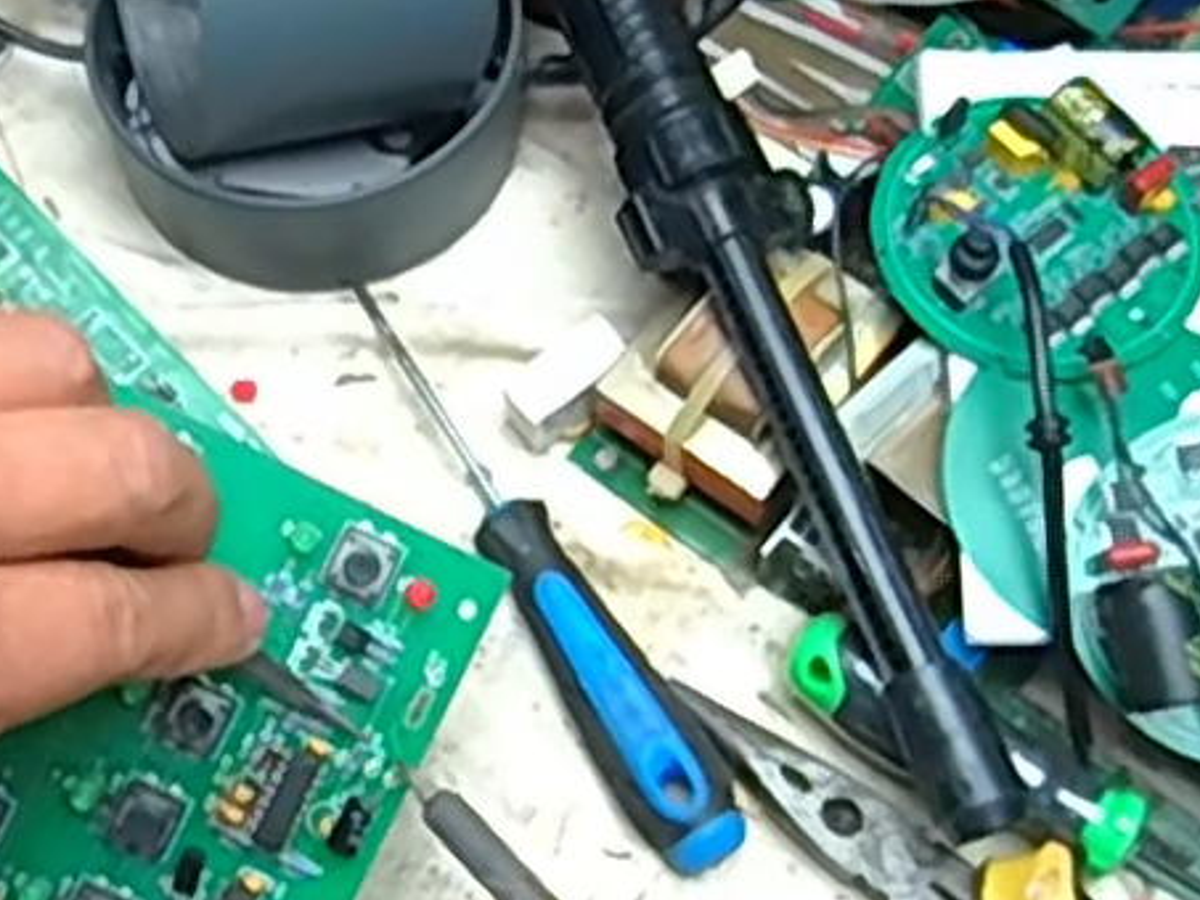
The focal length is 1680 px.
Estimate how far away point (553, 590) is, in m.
0.376
